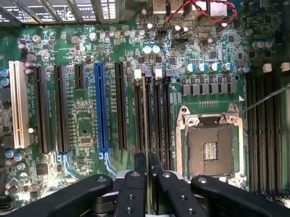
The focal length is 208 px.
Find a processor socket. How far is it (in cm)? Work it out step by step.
Position in the image: (208, 145)
Endpoints: (175, 143), (243, 140)
Span in pixels = sqrt((243 - 175)**2 + (143 - 140)**2) = 68 px
Real span ~ 7.8 cm
Distance from the camera = focal length * real span / span in pixels = 208 * 7.8 / 68 = 23.9 cm
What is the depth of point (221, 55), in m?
0.229
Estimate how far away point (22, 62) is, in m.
0.215
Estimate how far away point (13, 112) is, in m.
0.201
